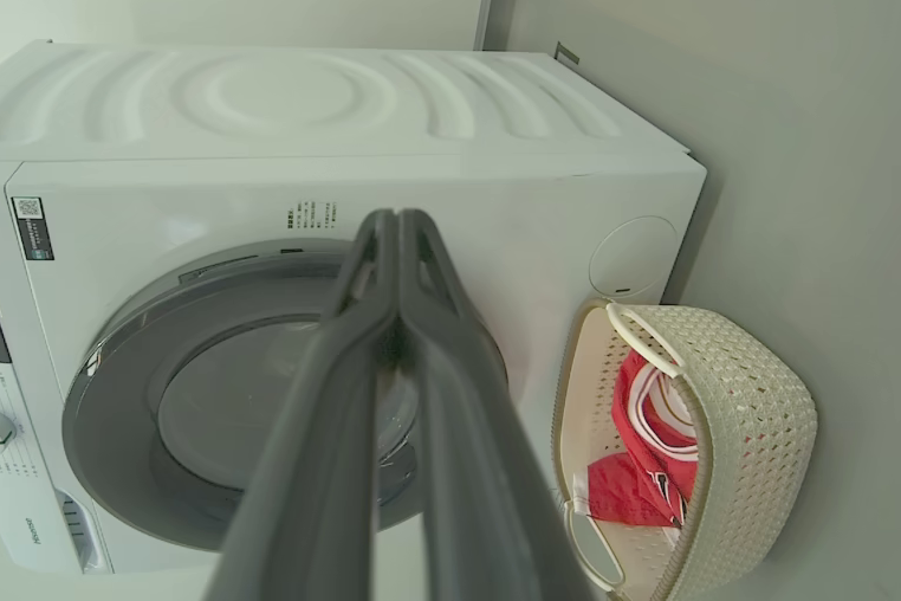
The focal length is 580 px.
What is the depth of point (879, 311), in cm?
41.9
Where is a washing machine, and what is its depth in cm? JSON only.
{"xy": [117, 208], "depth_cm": 52.0}
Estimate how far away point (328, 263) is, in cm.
54.8
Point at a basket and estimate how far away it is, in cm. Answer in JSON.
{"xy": [647, 563], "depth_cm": 56.5}
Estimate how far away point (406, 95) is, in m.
0.708
